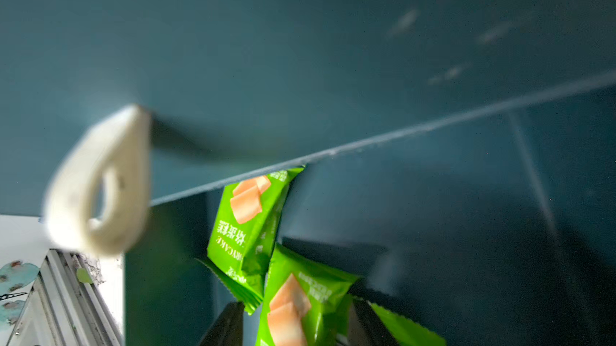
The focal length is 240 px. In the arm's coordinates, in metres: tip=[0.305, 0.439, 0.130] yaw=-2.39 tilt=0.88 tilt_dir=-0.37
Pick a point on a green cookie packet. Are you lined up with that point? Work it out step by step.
Green cookie packet: at (288, 325)
Where the gripper would land, going straight down: (295, 316)
Offset right in the picture ≈ -0.002 m
Offset up in the picture ≈ -0.004 m
Picture right, in the arm's axes = (cos(yaw), sin(yaw)) = (cos(-2.39), sin(-2.39)) = (-0.731, -0.683)
Picture up, in the arm's axes = (-sin(yaw), cos(yaw)) = (0.683, -0.731)
Move = offset right × picture right + offset up × picture up = -0.002 × (-0.731, -0.683) + (-0.004) × (0.683, -0.731) = (-0.001, 0.004) m
Target = tip + move = (0.305, 0.439) + (-0.001, 0.004) = (0.304, 0.443) m
Length of the move = √((-0.001)² + 0.004²) = 0.004 m
Lined up (within 0.02 m)? 0.004 < 0.02, so yes
